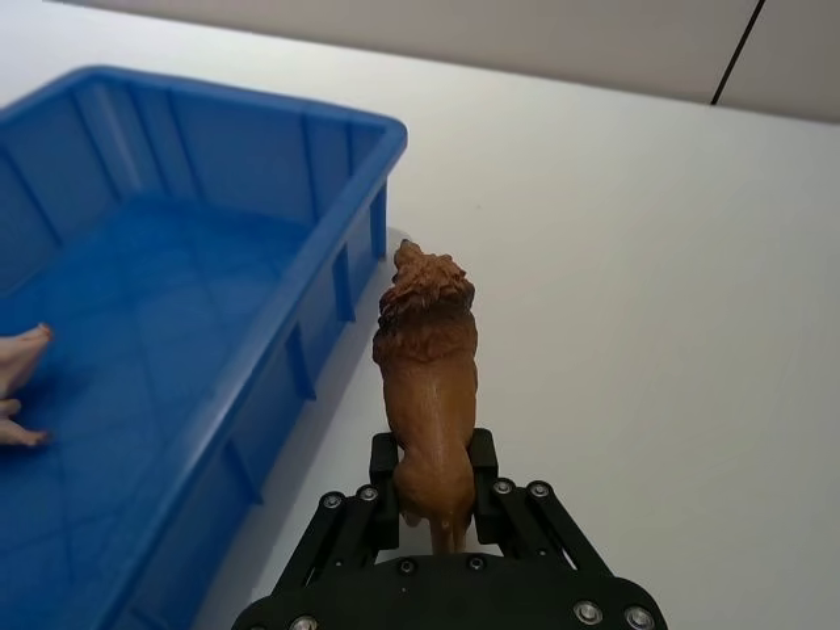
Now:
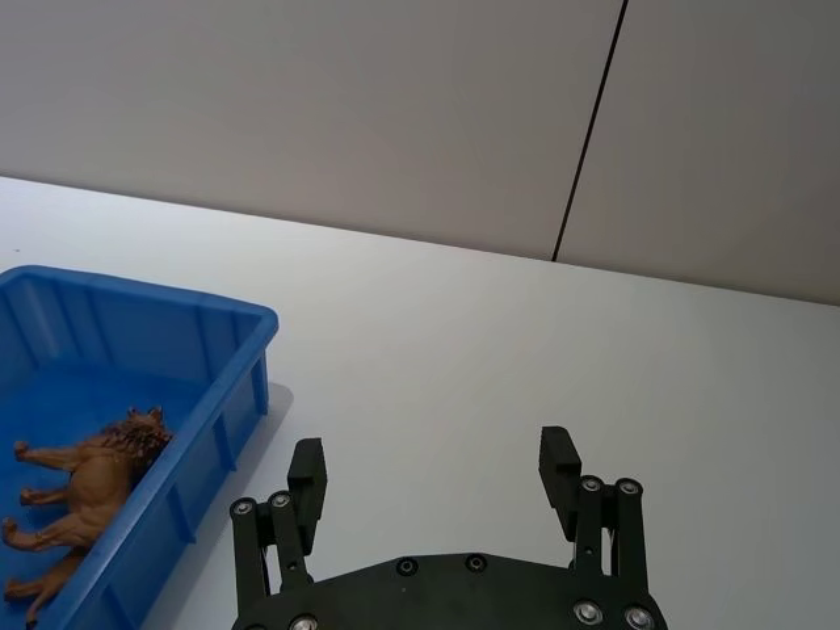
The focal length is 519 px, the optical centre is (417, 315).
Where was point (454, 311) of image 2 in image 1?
[598, 156]
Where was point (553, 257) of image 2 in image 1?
[713, 100]
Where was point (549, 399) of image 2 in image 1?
[730, 262]
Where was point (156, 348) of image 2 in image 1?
[252, 177]
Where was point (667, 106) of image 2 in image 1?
out of view
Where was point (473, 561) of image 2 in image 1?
on the gripper
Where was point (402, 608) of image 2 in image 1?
on the gripper
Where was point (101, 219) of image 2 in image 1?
[175, 50]
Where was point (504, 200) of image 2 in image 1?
[664, 18]
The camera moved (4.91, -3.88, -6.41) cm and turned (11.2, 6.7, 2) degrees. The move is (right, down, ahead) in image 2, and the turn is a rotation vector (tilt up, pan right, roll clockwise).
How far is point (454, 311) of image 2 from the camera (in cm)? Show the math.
Match in image 1: (598, 156)
Lens distortion: small
Corrected for the turn = (598, 156) rotated by (-11.2, -6.7, -2) degrees = (523, 261)
Parallax in x = 523 - 454 = 69 px
Pixels from centre = 523 - 417 = 106 px
Depth = (focal length · move right - pixels from centre · move ahead) / parallax = (519 · 4.91 - 106 · (-6.41)) / 69 = (2548.29 - (-679.46)) / 69 = 3227.75 / 69 = 46.8 cm
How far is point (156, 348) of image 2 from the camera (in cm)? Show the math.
Match in image 1: (252, 177)
Lens distortion: small
Corrected for the turn = (252, 177) rotated by (-11.2, -6.7, -2) degrees = (186, 285)
Parallax in y = 285 - 348 = -63 px
Pixels from centre = 285 - 315 = -30 px
Depth = (focal length · move down - pixels from centre · move ahead) / parallax = (519 · (-3.88) - (-30) · (-6.41)) / (-63) = (-2013.72 - 192.3) / (-63) = -2206.02 / (-63) = 35.0 cm
